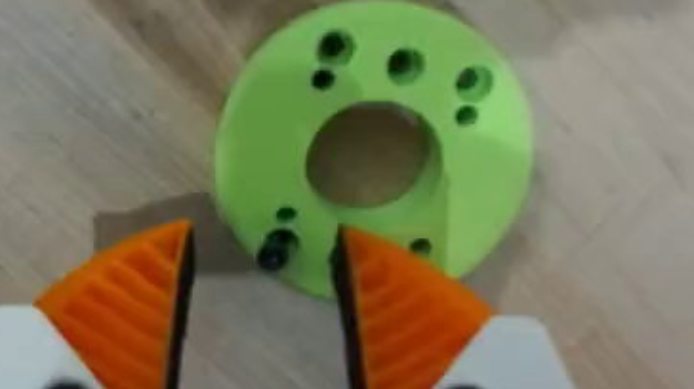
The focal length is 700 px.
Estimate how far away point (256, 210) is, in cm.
20.3
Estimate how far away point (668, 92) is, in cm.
21.0
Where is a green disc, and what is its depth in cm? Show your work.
Location: (370, 50)
Opposite edges: (215, 166), (529, 120)
Apparent span = sqrt((529 - 215)^2 + (166 - 120)^2) = 317 px
Real span ≈ 8.9 cm
Depth = focal length * real span / apparent span = 700 * 8.9 / 317 = 19.7 cm
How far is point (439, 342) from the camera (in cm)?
15.8
